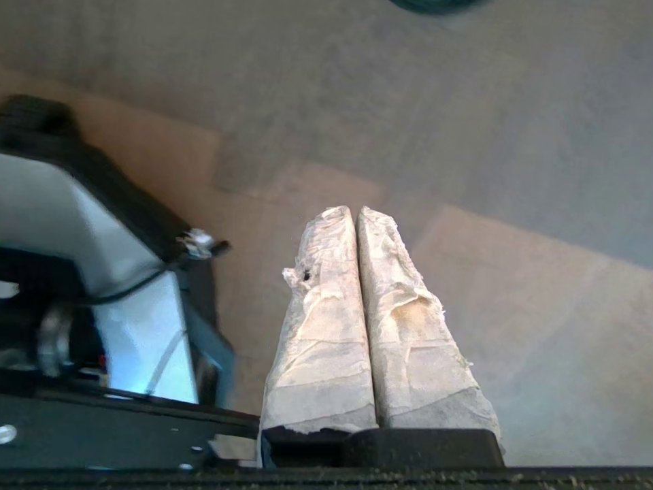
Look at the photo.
depth at the point at column 533, row 126: 0.659 meters
depth of the point at column 145, row 162: 0.659 meters
distance from the point at column 9, row 458 to the point at column 145, row 51: 0.503 meters
the point at column 621, row 88 distance to camera: 0.643 meters
farther from viewpoint the point at column 145, row 51 vs the point at column 9, row 458: the point at column 145, row 51
